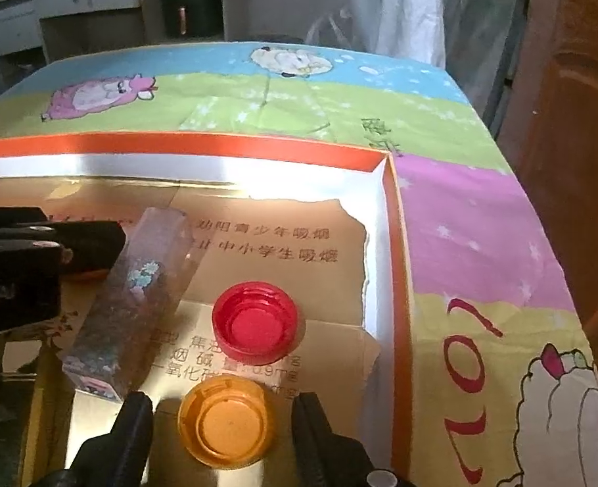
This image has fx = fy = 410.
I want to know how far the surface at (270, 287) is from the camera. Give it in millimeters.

149 millimeters

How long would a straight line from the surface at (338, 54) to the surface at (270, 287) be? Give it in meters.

0.384 meters

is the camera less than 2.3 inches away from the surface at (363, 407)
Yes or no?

No

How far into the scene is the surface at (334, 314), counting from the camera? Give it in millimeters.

159 millimeters

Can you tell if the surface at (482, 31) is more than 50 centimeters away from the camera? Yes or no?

Yes

